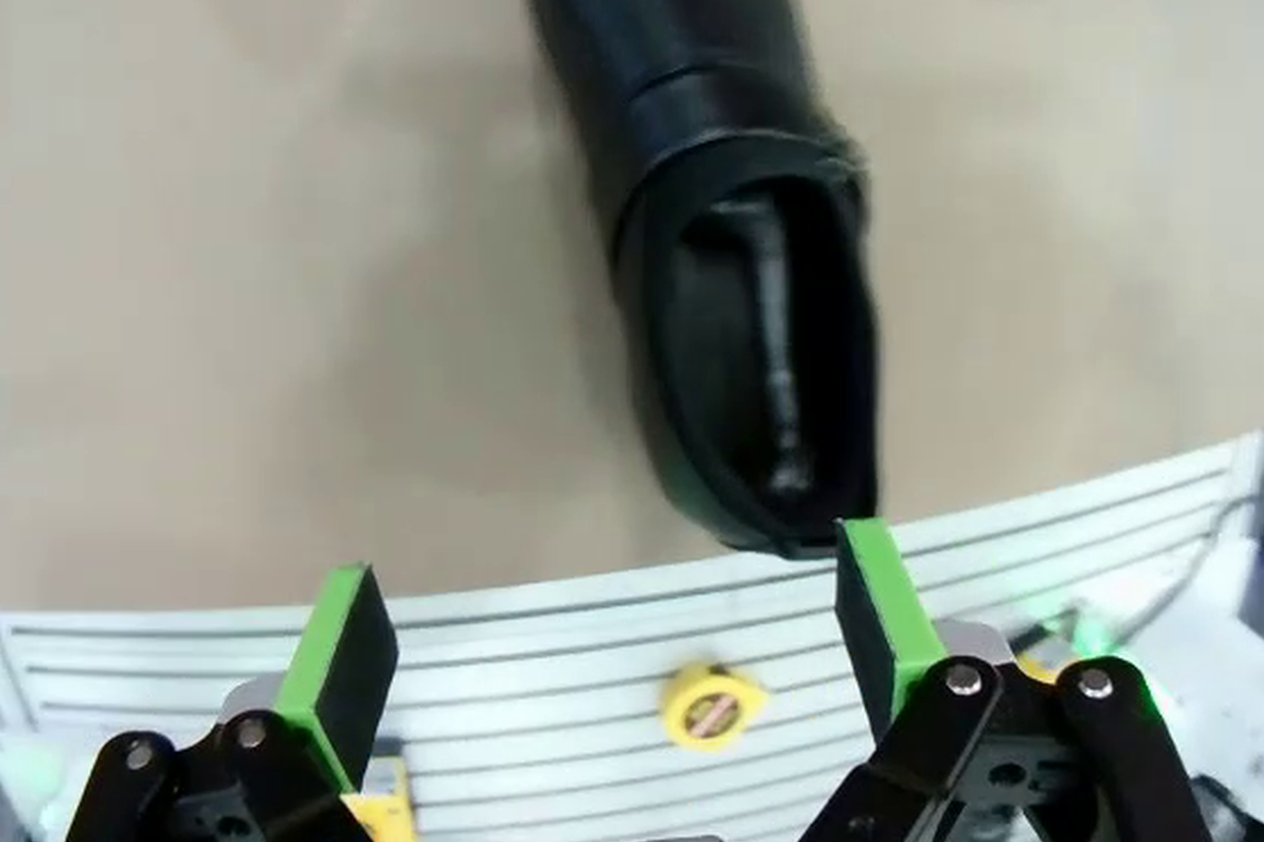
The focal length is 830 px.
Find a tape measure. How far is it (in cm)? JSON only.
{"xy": [711, 702], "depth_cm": 49.1}
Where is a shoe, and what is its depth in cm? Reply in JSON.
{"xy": [725, 178], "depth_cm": 19.1}
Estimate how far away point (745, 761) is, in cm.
53.6
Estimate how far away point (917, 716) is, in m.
0.090
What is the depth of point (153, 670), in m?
0.443
